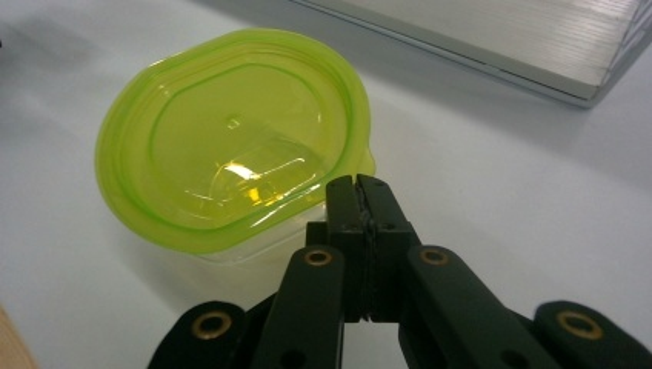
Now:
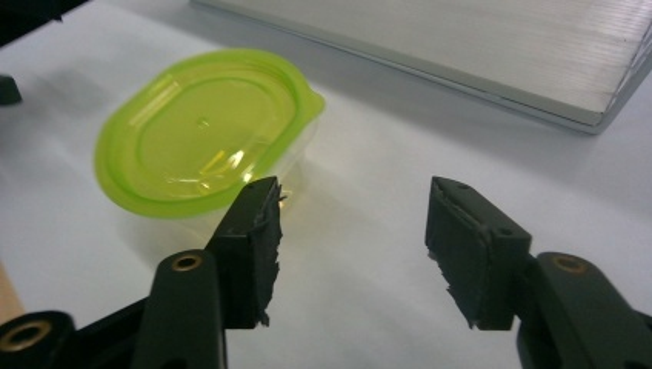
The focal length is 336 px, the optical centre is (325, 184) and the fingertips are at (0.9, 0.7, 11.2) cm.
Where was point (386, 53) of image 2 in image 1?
[385, 20]
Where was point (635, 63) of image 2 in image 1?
[627, 41]
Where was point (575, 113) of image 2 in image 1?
[572, 86]
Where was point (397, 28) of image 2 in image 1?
out of view
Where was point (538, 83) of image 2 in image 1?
[537, 56]
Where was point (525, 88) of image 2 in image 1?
[524, 60]
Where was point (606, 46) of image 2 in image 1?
[600, 24]
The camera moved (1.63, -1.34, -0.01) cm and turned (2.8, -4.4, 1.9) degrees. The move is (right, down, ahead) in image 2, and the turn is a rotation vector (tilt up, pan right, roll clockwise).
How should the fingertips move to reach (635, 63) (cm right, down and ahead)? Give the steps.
Same point in image 1: (627, 41)
Lens distortion: small
With the camera's turn undone = (627, 41) rotated by (-2.8, 4.4, -1.9) degrees = (665, 39)
Shift in x = 665 - 635 = 30 px
Pixels from centre = 665 - 325 = 340 px
Depth = (focal length * move right - pixels from centre * move ahead) / shift = (336 * 1.63 - 340 * (-0.01)) / 30 = (547.68 - (-3.4)) / 30 = 551.08 / 30 = 18.4 cm
Right of the camera ≈ 17.2 cm
Down from the camera ≈ -6.7 cm
Offset = (right, down, depth) - fingertips = (17.2, -6.7, 18.4) - (0.9, 0.7, 11.2) = (16.3, -7.4, 7.2) cm
Between the fingers? no
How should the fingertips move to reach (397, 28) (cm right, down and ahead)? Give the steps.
Same point in image 1: out of view, so can't triangulate
Depth by eye ≈ 24.8 cm
Right of the camera = (x - centre x) * depth / focal length = (397 - 325) * 24.8 / 336 = 5.3 cm
Down from the camera = (y - centre y) * depth / focal length = (28 - 184) * 24.8 / 336 = -11.5 cm
Offset = (right, down, depth) - fingertips = (5.3, -11.5, 24.8) - (0.9, 0.7, 11.2) = (4.4, -12.2, 13.6) cm
Between the fingers? no
